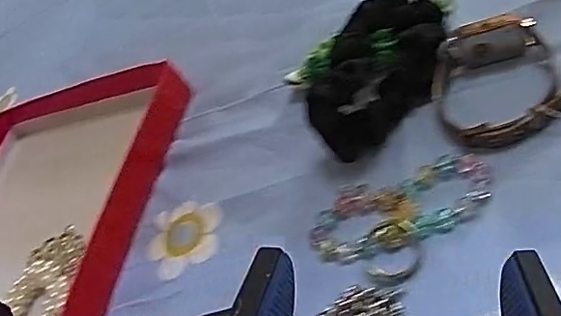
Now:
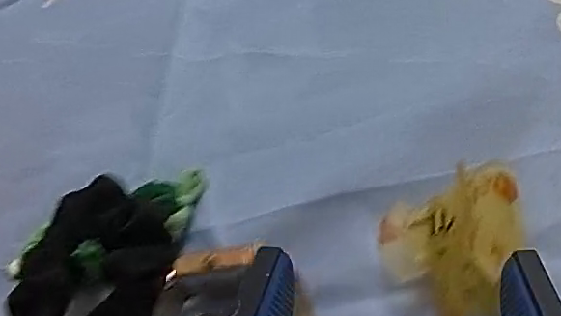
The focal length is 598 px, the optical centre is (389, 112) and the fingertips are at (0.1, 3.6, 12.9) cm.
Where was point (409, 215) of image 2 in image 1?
out of view
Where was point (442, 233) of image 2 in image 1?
out of view
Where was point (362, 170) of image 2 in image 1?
out of view
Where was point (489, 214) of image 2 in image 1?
out of view
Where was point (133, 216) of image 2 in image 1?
[420, 7]
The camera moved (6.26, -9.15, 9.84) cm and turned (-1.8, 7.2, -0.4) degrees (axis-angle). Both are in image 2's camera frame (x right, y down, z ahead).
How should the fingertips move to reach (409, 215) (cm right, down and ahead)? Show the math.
Match in image 1: out of view, so can't triangulate
Depth by eye ≈ 15.8 cm
Right of the camera = (x - centre x) × depth / focal length = (409 - 389) × 15.8 / 598 = 0.5 cm
Down from the camera = (y - centre y) × depth / focal length = (215 - 112) × 15.8 / 598 = 2.7 cm
Offset = (right, down, depth) - fingertips = (0.5, 2.7, 15.8) - (0.1, 3.6, 12.9) = (0.4, -0.9, 2.9) cm
If I closed now, would that point be between the fingertips? no
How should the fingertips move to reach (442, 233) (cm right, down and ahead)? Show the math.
Match in image 1: out of view, so can't triangulate
Depth by eye ≈ 15.0 cm
Right of the camera = (x - centre x) × depth / focal length = (442 - 389) × 15.0 / 598 = 1.3 cm
Down from the camera = (y - centre y) × depth / focal length = (233 - 112) × 15.0 / 598 = 3.0 cm
Offset = (right, down, depth) - fingertips = (1.3, 3.0, 15.0) - (0.1, 3.6, 12.9) = (1.2, -0.6, 2.1) cm
If I closed now, would that point be between the fingertips? no
